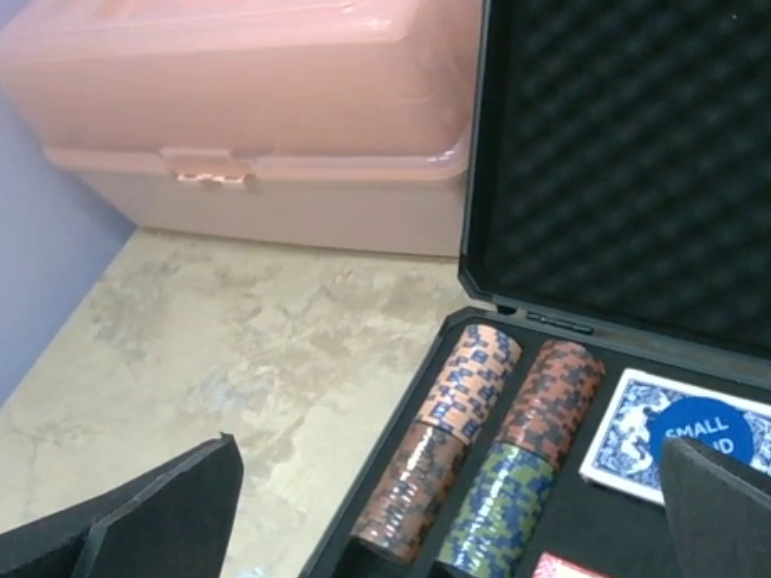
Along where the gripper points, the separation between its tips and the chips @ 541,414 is 149 millimetres.
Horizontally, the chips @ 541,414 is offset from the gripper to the right.
